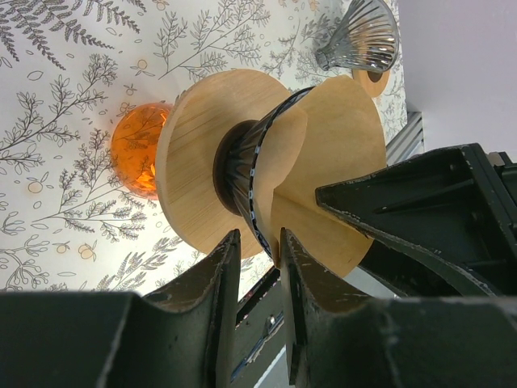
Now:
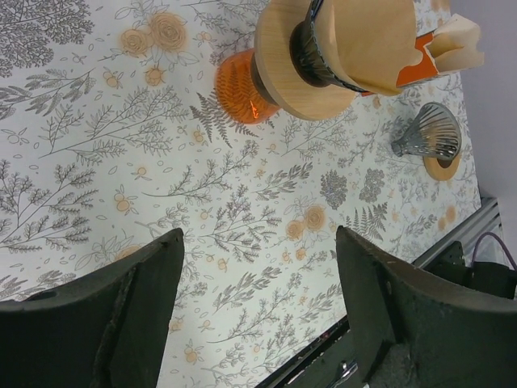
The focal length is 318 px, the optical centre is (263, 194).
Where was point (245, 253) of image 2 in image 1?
[122, 228]
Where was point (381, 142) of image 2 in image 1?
[303, 51]
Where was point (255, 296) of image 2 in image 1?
[148, 279]
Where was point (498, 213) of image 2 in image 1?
[421, 128]
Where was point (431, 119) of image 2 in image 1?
[363, 18]
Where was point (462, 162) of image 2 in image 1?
[392, 73]
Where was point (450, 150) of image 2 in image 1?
[383, 60]
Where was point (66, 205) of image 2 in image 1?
out of view
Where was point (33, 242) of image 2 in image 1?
out of view
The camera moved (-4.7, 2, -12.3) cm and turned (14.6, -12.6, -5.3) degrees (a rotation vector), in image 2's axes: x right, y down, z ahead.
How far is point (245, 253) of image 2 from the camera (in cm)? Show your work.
In image 1: (122, 228)
Lens distortion: small
With the camera's turn undone = (122, 228) rotated by (-14.6, 12.6, 5.3) degrees = (188, 299)
Shift in x = 188 - 245 = -57 px
Pixels from centre = 188 - 263 = -75 px
Depth = (focal length * move right - pixels from centre * move ahead) / shift = (318 * (-4.7) - (-75) * (-12.3)) / (-57) = (-1494.6 - 922.5) / (-57) = -2417.1 / (-57) = 42.4 cm
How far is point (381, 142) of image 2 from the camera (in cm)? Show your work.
In image 1: (303, 51)
Lens distortion: small
With the camera's turn undone = (303, 51) rotated by (-14.6, 12.6, 5.3) degrees = (381, 143)
Shift in y = 143 - 142 = 1 px, too small to triangulate
Depth: about 55.9 cm
